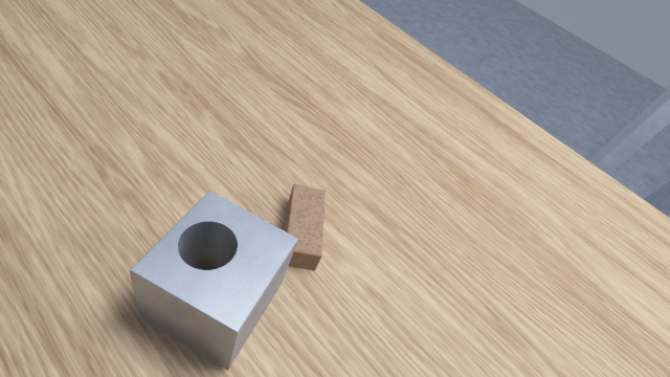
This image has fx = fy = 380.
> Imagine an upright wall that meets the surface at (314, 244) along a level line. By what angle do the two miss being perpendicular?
0°
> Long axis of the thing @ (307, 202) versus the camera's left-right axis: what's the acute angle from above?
89°
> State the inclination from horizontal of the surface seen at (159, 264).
0°
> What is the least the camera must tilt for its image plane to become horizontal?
44°
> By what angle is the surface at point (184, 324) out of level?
90°
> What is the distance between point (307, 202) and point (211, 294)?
12 cm
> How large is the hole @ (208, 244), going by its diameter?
3 cm
